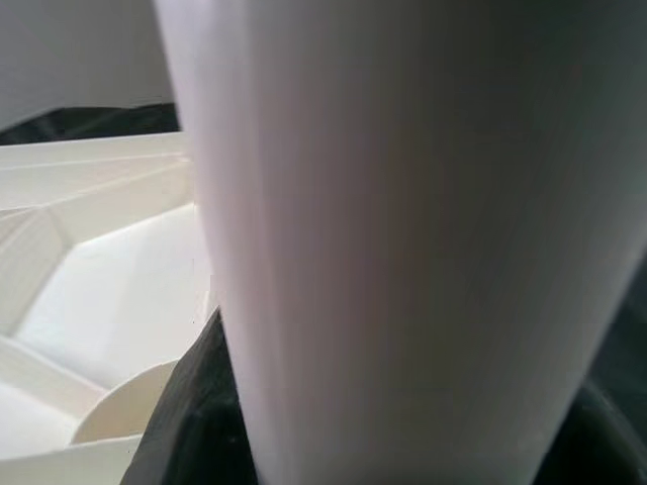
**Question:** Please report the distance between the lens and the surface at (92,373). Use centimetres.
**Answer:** Maybe 20 centimetres.

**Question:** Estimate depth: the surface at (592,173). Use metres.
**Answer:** It's about 0.05 metres away.

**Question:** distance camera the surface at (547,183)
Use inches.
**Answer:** That's 2 inches.

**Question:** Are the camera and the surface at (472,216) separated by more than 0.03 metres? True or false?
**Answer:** True.

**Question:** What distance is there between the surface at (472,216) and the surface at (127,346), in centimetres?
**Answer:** About 22 centimetres apart.

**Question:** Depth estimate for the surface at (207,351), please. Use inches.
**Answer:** The depth is 3 inches.

